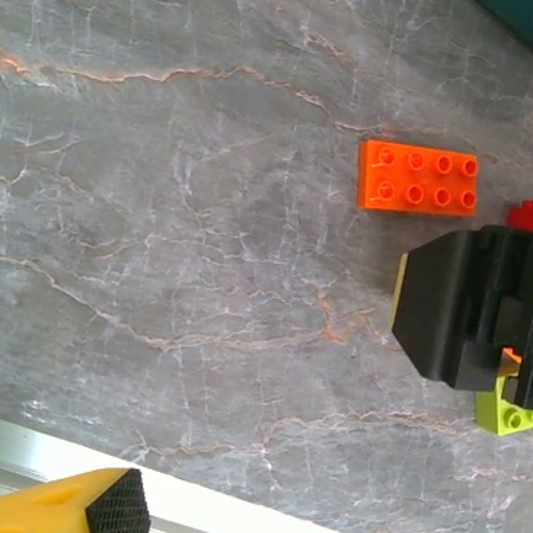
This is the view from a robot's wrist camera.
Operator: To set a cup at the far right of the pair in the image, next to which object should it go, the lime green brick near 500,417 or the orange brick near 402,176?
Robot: the lime green brick
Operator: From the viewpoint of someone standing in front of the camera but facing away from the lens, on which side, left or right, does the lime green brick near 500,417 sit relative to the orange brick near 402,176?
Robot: right
